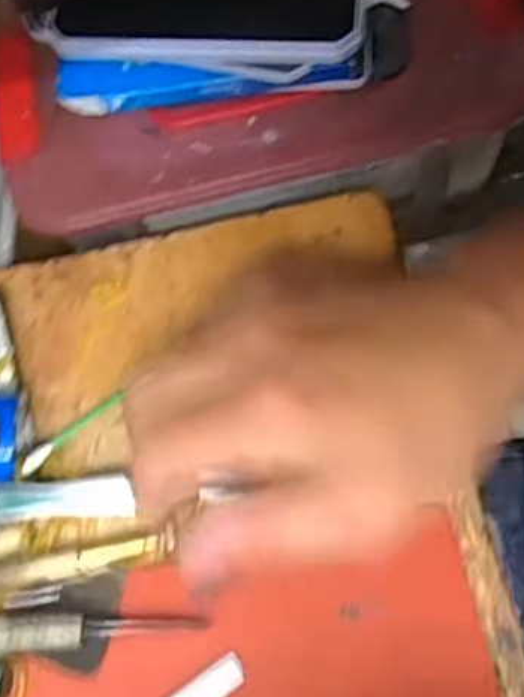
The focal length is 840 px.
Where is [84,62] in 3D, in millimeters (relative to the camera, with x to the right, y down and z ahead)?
(-98, -158, 439)

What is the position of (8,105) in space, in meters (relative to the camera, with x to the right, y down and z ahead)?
(-0.155, -0.147, 0.487)

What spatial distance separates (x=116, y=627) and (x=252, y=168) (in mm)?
232

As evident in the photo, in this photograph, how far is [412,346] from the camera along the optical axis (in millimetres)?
279

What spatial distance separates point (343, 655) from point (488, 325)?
0.480 ft

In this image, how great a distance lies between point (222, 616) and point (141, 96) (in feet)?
0.85

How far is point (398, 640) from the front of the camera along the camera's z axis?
36.0 cm

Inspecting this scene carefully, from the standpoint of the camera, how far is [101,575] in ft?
1.21

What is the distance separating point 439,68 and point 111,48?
0.612 feet

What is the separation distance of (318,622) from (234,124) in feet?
0.83

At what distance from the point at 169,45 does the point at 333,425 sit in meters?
0.25

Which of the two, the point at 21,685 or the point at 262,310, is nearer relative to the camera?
the point at 262,310

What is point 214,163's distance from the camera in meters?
0.46

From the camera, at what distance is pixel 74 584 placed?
1.206 ft

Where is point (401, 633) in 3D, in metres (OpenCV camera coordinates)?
(0.052, 0.103, 0.360)

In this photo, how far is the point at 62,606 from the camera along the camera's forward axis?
14.31 inches

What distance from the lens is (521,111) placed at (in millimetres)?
453

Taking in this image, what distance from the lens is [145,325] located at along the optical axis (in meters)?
0.40

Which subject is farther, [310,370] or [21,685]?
[21,685]

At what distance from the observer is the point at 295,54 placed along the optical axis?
418mm
